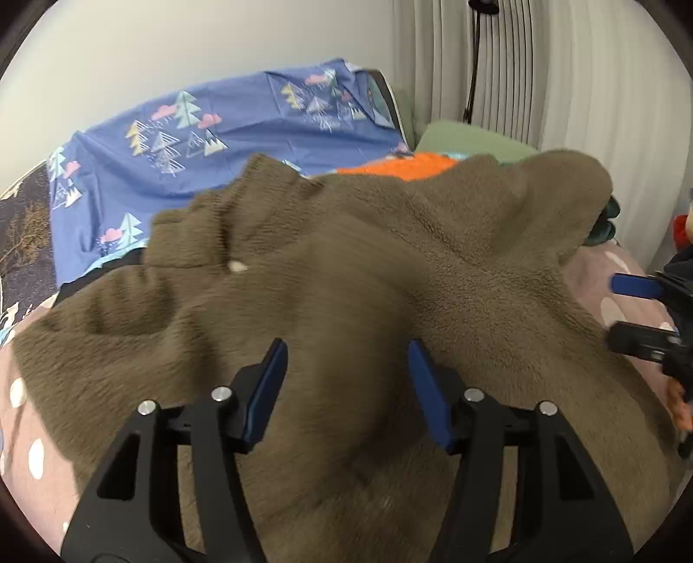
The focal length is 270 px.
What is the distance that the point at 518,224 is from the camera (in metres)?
0.273

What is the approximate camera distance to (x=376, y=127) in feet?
3.366

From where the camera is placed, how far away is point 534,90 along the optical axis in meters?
0.681

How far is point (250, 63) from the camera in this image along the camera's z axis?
78.6cm

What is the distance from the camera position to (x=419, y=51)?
1032mm

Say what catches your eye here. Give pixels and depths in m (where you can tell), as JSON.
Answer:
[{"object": "pleated curtain", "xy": [519, 65]}, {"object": "green pillow", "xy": [468, 138], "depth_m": 0.944}, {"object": "orange cloth", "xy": [402, 166]}, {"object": "large brown fleece garment", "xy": [346, 259]}]

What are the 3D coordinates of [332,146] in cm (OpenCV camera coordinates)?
(-5.4, -51.1, 96.1)

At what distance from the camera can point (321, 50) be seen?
925mm

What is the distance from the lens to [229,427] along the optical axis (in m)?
0.065

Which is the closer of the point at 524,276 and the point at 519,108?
the point at 524,276

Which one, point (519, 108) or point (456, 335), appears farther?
point (519, 108)

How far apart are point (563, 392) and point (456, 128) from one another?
1193 millimetres

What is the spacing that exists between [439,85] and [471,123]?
28.0cm

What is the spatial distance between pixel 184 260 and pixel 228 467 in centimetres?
23.2

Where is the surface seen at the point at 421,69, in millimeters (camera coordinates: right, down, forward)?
(409, -1131, 1090)

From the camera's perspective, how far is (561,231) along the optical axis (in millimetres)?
246

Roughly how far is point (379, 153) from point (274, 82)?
0.530 meters

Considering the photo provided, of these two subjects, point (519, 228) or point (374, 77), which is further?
point (374, 77)
